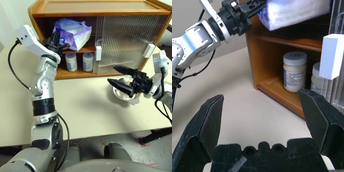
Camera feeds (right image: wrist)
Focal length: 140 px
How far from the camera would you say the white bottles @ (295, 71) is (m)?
0.330
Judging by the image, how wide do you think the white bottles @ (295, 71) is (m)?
0.051
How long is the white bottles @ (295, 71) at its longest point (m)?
0.102
